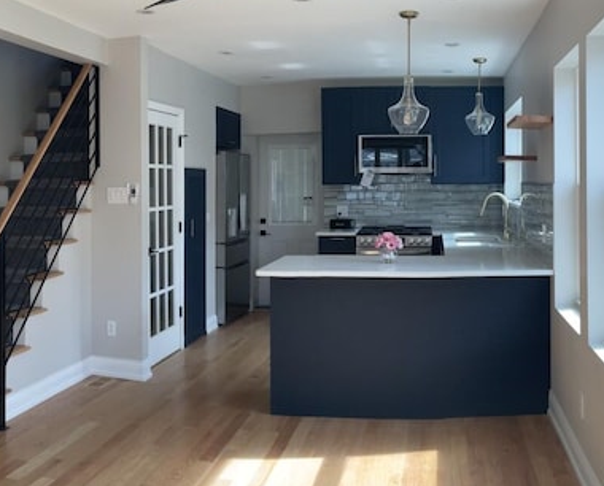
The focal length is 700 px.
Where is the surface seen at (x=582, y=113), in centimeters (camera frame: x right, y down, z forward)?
(132, -61, 319)

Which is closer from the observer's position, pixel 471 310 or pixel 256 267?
pixel 471 310

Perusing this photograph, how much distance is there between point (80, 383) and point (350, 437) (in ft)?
7.21

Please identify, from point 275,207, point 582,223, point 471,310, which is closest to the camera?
point 582,223

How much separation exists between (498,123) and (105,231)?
415cm

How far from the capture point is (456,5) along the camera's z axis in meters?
4.19

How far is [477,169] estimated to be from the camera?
23.6ft

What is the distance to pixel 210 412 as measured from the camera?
446cm

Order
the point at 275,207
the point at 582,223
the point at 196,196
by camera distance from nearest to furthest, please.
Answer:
the point at 582,223 < the point at 196,196 < the point at 275,207

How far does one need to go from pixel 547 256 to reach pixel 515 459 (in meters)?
1.35

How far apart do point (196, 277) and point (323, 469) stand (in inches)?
127

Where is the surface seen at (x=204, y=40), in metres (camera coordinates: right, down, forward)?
(-0.74, -1.54, 5.22)

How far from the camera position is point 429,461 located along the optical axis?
3624 millimetres

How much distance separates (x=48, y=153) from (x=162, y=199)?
98 cm

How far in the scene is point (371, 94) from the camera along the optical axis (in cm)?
720

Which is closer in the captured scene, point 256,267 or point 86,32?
point 86,32

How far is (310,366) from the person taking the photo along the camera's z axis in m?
4.31

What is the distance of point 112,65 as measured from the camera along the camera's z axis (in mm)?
5146

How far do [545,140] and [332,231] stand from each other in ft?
10.1

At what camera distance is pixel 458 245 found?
6.05 meters

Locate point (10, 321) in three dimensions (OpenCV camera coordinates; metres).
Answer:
(-1.84, 0.49, 4.53)

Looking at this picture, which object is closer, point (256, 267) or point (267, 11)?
point (267, 11)

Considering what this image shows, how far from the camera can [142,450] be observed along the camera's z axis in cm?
386
